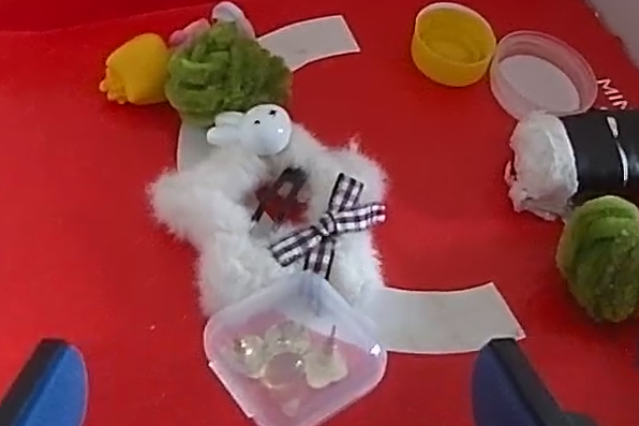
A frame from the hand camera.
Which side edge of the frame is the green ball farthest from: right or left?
left
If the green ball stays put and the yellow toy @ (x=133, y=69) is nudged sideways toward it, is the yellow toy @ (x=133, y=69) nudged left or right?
right
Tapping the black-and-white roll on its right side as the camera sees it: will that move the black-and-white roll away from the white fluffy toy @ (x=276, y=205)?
no
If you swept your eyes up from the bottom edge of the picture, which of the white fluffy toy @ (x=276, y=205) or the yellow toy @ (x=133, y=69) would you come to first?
the white fluffy toy
